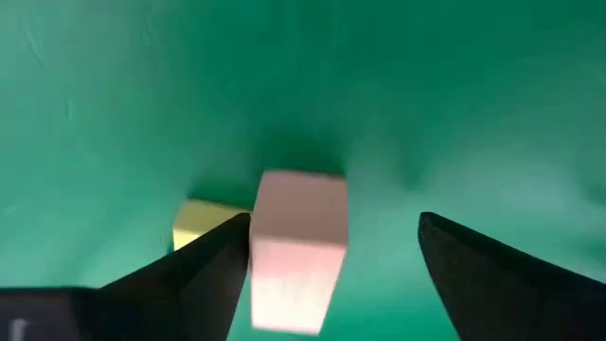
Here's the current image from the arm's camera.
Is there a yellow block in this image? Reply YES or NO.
YES
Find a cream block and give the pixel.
(294, 250)
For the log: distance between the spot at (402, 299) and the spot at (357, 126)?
111 mm
